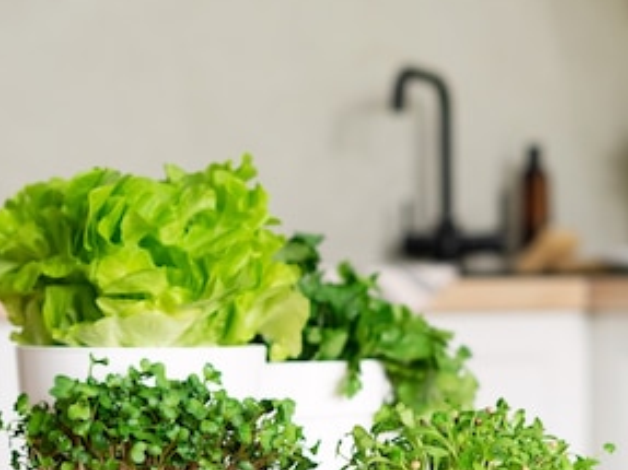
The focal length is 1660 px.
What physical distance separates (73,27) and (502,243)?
96 centimetres

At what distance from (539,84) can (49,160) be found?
1.10 m

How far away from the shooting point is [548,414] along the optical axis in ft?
9.45

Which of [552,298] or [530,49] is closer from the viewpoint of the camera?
[552,298]

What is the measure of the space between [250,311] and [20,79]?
2.28 m

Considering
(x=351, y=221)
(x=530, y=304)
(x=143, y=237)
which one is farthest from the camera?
(x=351, y=221)

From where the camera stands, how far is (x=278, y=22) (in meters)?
3.30

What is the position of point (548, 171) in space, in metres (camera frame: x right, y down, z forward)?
(0.51, -0.14, 3.59)

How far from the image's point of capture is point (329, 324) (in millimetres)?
1019

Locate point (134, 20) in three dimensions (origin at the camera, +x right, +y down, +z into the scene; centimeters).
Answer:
(-34, -41, 318)

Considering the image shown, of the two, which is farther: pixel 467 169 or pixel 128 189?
pixel 467 169

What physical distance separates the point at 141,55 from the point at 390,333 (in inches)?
88.0

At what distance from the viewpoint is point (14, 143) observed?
308cm

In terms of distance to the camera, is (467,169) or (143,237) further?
(467,169)

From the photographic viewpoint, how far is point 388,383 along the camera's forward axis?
1058 millimetres

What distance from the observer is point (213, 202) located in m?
0.85

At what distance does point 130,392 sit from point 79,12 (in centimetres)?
242

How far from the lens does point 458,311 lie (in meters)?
2.78

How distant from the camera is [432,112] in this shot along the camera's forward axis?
3474 millimetres

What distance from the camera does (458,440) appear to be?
0.76 metres

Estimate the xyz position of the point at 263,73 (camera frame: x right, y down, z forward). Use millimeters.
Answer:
(-99, -318, 3284)

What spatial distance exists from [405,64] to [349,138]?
20 centimetres

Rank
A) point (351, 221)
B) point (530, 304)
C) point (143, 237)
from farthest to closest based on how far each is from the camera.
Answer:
point (351, 221) → point (530, 304) → point (143, 237)
